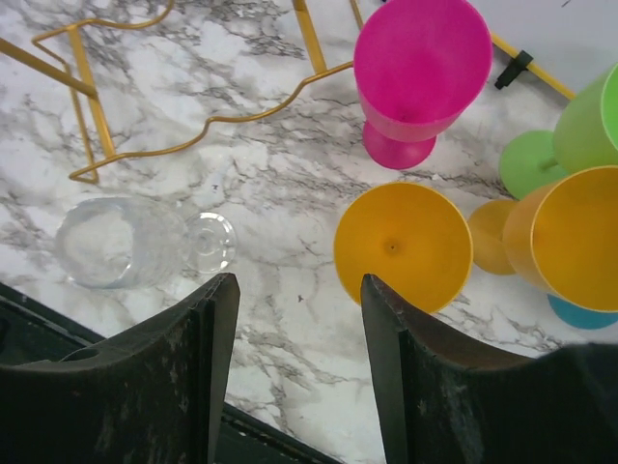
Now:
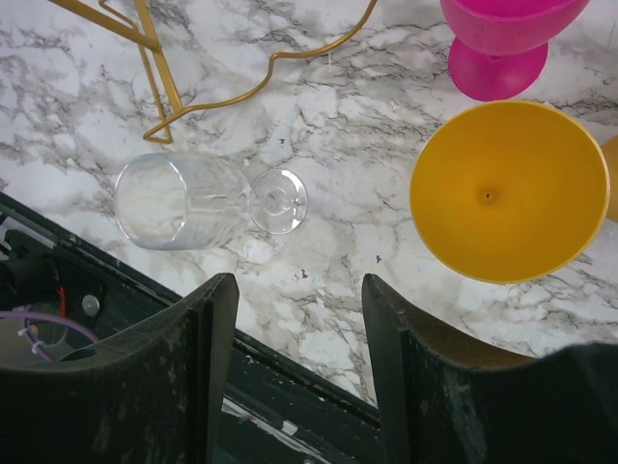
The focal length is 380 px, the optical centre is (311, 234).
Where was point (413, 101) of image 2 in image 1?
[334, 163]
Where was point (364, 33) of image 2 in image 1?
[294, 101]
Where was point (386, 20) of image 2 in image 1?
[313, 93]
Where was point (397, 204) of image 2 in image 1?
[318, 250]
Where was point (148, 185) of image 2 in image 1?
[95, 227]
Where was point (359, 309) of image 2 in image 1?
[281, 345]
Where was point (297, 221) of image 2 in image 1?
[226, 262]
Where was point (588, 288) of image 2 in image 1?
[467, 324]
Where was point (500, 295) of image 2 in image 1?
hidden
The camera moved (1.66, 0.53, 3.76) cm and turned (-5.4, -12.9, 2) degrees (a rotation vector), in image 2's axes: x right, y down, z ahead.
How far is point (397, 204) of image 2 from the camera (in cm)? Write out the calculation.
Same point in image 1: (318, 250)
Lens distortion: small
Corrected for the turn = (318, 250) rotated by (5.4, 12.9, -2) degrees = (405, 212)
Parallax in x = 405 − 397 = 8 px, too small to triangulate
Depth by eye ≈ 35.2 cm
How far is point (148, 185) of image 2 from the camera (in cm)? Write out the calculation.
Same point in image 1: (95, 227)
Lens distortion: small
Corrected for the turn = (95, 227) rotated by (5.4, 12.9, -2) degrees = (195, 199)
Parallax in x = 195 − 148 = 47 px
Pixels from centre = 195 − 311 = -116 px
Depth = (focal length × move right − pixels from centre × move ahead) / parallax = (380 × 1.66 − (-116) × 3.76) / 47 = (630.8 − (-436.16)) / 47 = 1066.96 / 47 = 22.7 cm
